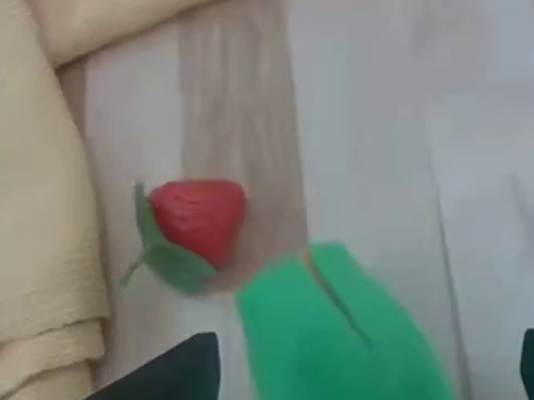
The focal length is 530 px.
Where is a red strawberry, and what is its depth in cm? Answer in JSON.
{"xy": [198, 206], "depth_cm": 16.3}
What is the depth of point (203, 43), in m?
0.213
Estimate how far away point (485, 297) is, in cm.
15.8
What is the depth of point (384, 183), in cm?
17.6
